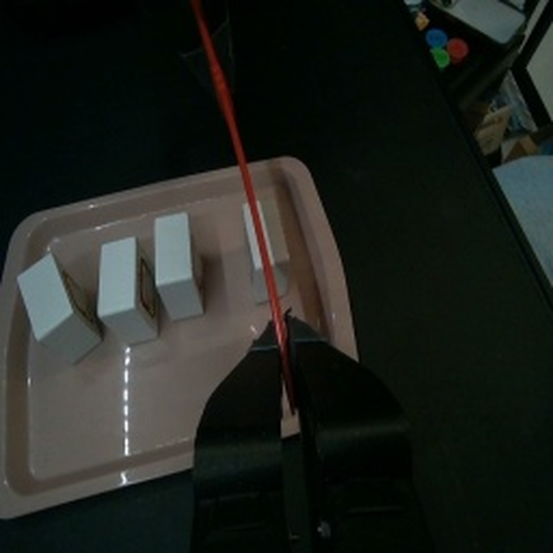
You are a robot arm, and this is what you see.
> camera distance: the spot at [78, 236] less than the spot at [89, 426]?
no
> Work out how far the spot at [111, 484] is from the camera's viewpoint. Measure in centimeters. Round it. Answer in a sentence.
It's roughly 17 centimetres from the lens.
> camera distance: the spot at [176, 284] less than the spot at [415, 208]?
yes
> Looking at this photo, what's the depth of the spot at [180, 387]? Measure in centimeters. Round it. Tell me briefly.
Depth: 20 centimetres.
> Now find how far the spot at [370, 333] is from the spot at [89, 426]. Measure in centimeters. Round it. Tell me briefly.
approx 17 centimetres
